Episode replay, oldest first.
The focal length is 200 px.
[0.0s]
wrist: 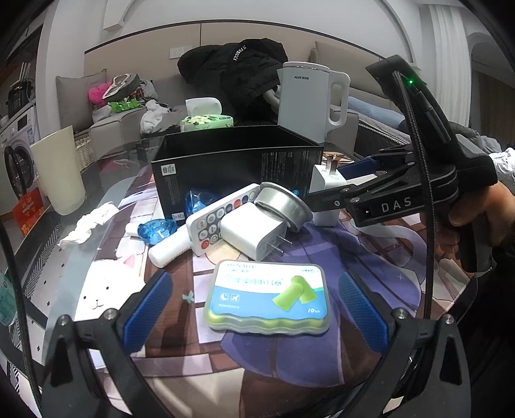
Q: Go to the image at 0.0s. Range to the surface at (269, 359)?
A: The scene depth at the surface at (269, 359) is 96mm.
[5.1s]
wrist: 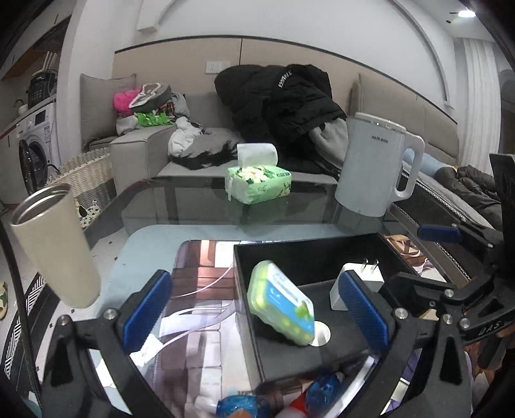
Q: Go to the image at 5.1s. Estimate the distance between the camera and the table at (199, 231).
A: The z-distance from the camera to the table at (199, 231) is 309mm.
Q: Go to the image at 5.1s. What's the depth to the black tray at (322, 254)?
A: The range from the camera to the black tray at (322, 254) is 201mm.
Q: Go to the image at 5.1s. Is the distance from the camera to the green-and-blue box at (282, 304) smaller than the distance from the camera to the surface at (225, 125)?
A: Yes
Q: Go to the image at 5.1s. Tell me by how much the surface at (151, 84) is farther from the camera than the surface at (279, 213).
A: Along the depth axis, the surface at (151, 84) lies beyond the surface at (279, 213) by 621mm.
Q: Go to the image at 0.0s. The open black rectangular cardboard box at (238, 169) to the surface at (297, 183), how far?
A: The actual distance between the open black rectangular cardboard box at (238, 169) and the surface at (297, 183) is close to 71mm.
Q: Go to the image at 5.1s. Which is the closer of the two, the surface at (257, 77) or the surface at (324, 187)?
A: For the surface at (257, 77) versus the surface at (324, 187), closer to the camera is the surface at (324, 187).
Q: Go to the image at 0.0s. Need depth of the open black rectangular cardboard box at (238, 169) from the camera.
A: From the lens, the open black rectangular cardboard box at (238, 169) is about 186mm away.
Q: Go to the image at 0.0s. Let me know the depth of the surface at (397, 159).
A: Relative to the camera, the surface at (397, 159) sits at a depth of 162mm.
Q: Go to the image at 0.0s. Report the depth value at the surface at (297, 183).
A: The surface at (297, 183) is at a depth of 217mm.
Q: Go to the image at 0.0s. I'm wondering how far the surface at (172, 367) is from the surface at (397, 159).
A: In the real scene, the surface at (397, 159) and the surface at (172, 367) are separated by 262mm, point to point.
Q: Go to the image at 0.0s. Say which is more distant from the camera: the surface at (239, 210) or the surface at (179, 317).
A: Ranking the surface at (239, 210) and the surface at (179, 317) by depth, the farther comes out as the surface at (239, 210).
